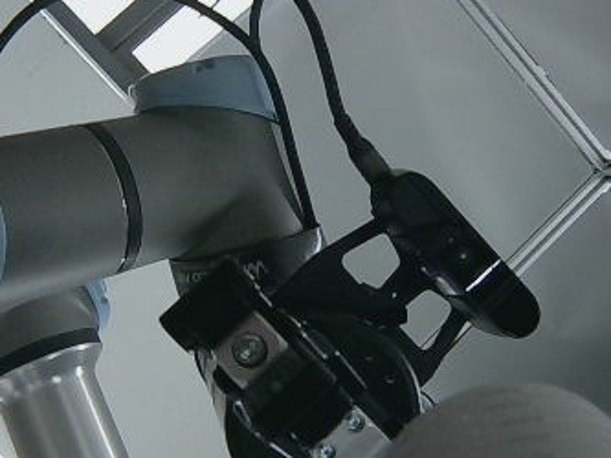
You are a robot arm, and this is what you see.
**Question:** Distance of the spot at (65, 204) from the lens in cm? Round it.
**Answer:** 37 cm

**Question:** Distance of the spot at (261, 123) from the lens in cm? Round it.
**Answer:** 43 cm

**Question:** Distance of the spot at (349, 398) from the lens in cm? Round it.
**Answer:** 24 cm

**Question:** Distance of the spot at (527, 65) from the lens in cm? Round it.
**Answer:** 139 cm

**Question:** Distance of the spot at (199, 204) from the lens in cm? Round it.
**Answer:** 41 cm

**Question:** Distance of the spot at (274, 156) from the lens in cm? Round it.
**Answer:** 43 cm

